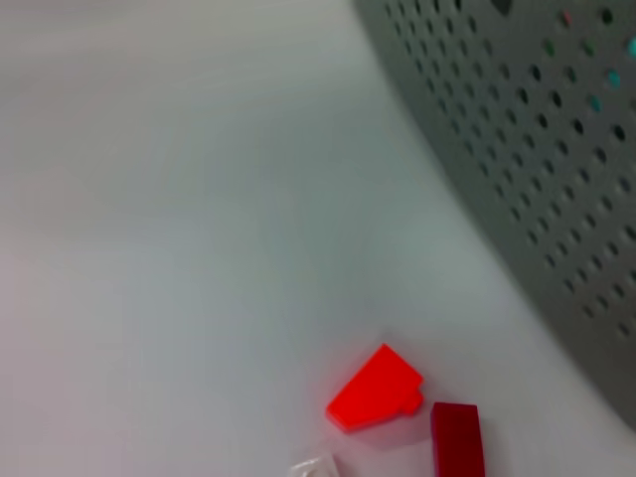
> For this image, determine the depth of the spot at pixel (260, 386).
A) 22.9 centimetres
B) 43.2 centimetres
A
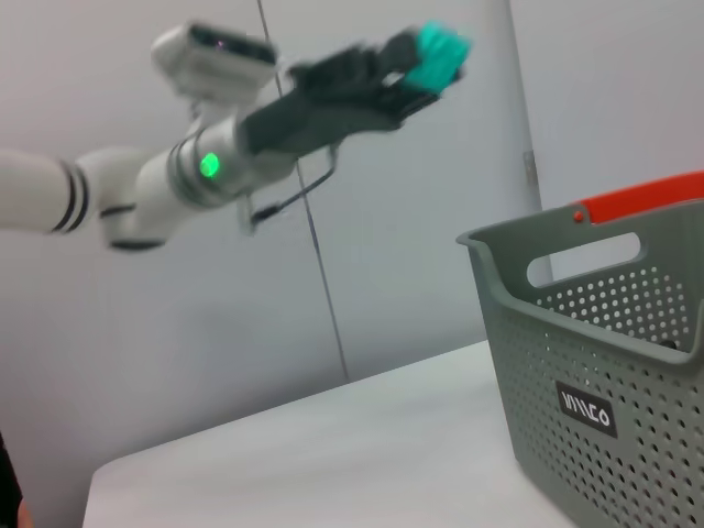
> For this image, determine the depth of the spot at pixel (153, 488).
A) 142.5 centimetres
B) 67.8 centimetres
B
